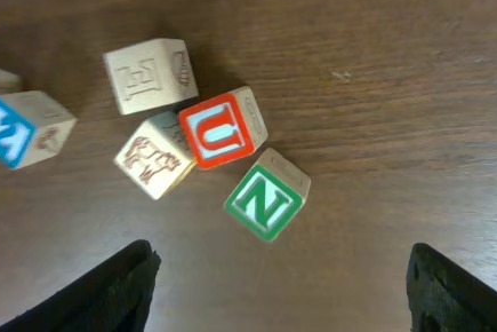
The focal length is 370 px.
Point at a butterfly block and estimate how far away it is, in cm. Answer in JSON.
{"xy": [26, 124], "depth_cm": 19.2}
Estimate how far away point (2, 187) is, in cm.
24.1
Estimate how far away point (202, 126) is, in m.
0.174
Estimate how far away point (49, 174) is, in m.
0.232
